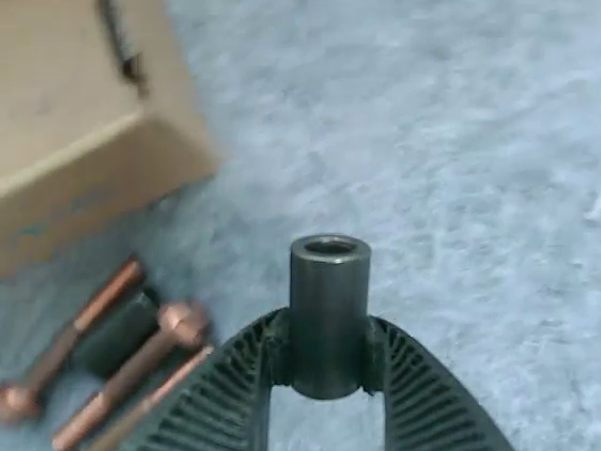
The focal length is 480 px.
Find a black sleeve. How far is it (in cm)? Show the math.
Position in the image: (330, 314)
Edge pixels: (325, 399), (331, 234)
Apparent span = sqrt((331 - 325)^2 + (399 - 234)^2) = 165 px
True span: about 3.9 cm
Depth = focal length * true span / apparent span = 480 * 3.9 / 165 = 11.3 cm
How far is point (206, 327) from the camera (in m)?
0.180
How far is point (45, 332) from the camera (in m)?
0.196
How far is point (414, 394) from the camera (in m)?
0.095
